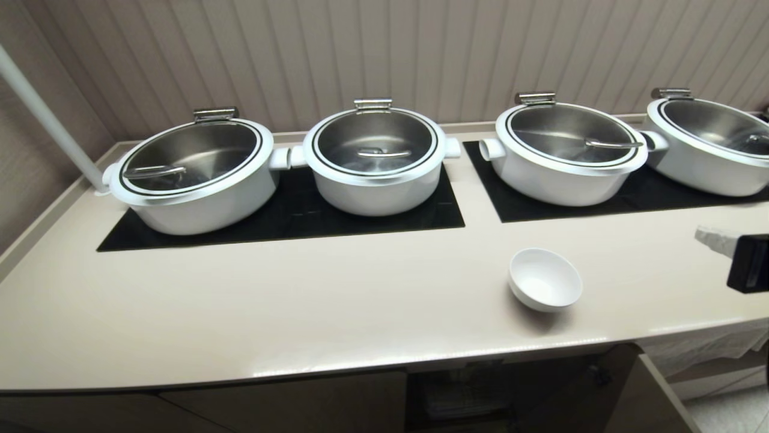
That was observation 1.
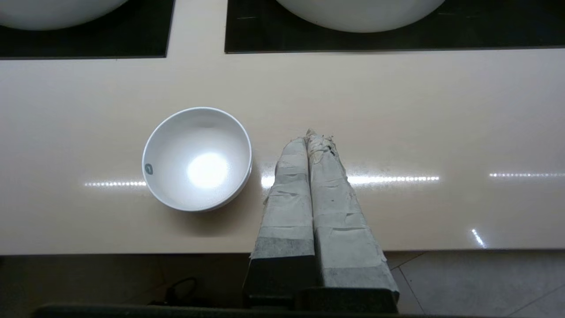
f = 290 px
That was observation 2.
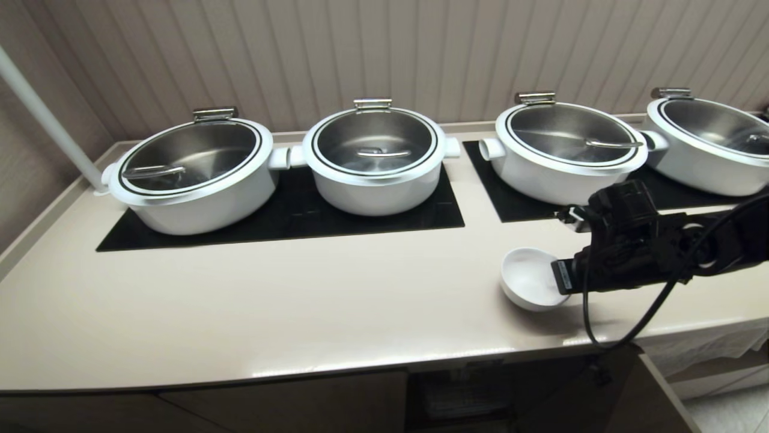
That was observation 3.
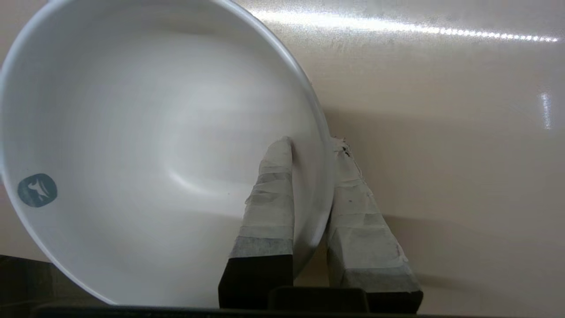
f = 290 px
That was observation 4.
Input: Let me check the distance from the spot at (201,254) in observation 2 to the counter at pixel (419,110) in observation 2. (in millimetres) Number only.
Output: 336
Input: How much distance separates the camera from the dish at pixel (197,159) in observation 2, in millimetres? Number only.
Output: 355
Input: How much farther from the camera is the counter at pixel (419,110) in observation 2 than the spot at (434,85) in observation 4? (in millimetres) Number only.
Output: 243
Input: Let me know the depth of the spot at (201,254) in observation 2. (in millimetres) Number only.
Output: 327
